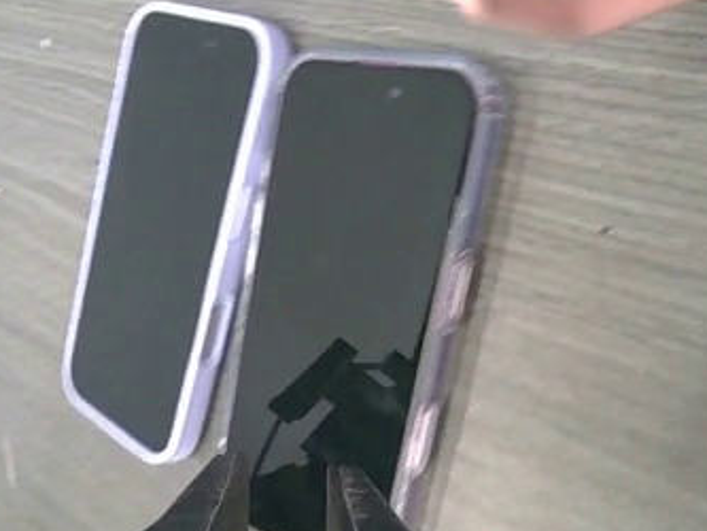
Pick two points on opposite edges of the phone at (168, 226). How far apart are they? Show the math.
Physical size: about 15.1 cm
Endpoints: (123, 447), (213, 11)
Size in pixels = sqrt((213 - 123)^2 + (447 - 11)^2) = 445 px
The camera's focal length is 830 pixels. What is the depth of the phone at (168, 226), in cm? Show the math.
Depth = focal length * physical size / size in pixels = 830 * 15.1 / 445 = 28.2 cm
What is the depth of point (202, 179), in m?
0.268
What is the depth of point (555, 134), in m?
0.202
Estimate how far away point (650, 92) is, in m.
0.186
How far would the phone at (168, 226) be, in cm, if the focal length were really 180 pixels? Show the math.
Depth = focal length * physical size / size in pixels = 180 * 15.1 / 445 = 6.1 cm
